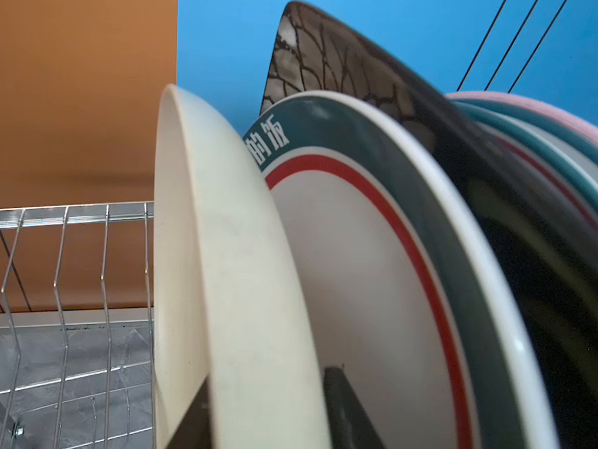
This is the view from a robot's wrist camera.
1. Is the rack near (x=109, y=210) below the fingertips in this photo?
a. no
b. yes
a. no
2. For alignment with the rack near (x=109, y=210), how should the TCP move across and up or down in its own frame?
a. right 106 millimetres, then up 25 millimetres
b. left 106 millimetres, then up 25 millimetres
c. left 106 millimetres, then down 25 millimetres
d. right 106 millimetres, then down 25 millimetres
c. left 106 millimetres, then down 25 millimetres
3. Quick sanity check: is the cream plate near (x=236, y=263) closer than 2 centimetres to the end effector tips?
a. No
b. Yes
a. No
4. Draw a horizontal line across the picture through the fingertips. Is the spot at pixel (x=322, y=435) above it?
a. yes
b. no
b. no
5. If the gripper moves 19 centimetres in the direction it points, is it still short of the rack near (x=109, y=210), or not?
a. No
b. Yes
a. No
